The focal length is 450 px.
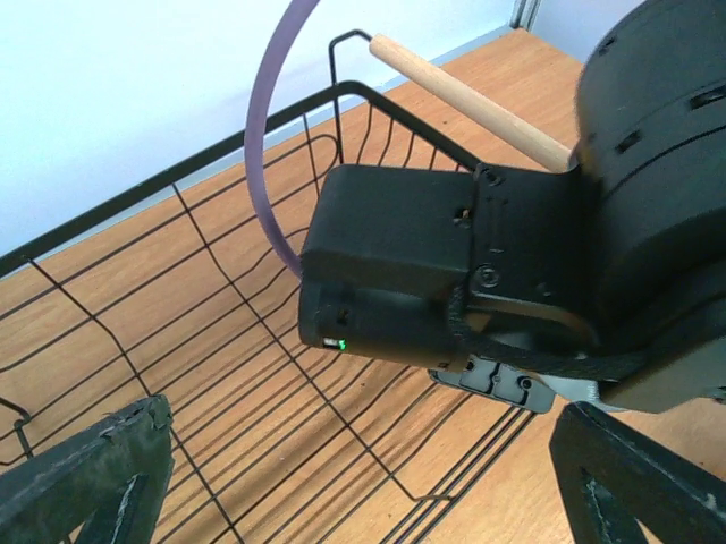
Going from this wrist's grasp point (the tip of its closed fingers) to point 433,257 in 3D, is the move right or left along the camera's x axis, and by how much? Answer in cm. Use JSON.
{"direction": "right", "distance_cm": 2.0}

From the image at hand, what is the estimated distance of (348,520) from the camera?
1.163 ft

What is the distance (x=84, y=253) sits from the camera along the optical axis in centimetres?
49.7

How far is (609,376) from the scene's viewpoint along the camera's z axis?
4.03 inches

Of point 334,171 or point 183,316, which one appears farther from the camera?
point 183,316

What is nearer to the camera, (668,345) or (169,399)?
(668,345)

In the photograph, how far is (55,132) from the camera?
17.04 inches

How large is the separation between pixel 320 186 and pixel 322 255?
17.54 inches

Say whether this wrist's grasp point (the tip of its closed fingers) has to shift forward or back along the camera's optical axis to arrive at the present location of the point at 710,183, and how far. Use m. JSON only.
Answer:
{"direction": "back", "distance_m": 0.023}

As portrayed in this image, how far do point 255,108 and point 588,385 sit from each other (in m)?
0.140

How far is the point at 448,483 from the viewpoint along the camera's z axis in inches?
14.47

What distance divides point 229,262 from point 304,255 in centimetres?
37.8

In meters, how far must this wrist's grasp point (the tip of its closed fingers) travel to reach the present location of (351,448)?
0.313

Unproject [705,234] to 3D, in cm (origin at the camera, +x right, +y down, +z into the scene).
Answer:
(5.8, -0.6, 7.4)

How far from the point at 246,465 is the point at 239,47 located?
429mm

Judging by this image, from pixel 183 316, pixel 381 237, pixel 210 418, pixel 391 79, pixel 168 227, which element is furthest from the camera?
pixel 391 79

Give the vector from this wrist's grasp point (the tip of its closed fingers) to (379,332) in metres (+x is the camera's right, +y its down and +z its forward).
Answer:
(0.006, -0.013, 0.050)

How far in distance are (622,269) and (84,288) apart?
517 mm

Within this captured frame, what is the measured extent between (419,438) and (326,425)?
0.083 meters

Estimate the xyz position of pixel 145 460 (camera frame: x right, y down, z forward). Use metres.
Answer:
(-0.041, 0.037, 0.084)

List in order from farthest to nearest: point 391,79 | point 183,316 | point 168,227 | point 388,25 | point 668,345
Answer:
point 391,79 > point 388,25 > point 168,227 > point 183,316 > point 668,345

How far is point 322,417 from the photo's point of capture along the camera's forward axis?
15.65 inches

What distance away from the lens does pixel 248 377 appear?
16.43 inches

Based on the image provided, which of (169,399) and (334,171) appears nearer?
(334,171)

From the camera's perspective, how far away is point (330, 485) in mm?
368

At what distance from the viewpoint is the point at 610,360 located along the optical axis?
0.329 feet

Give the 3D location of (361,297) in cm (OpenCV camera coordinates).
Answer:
(0.1, 0.9, 14.4)
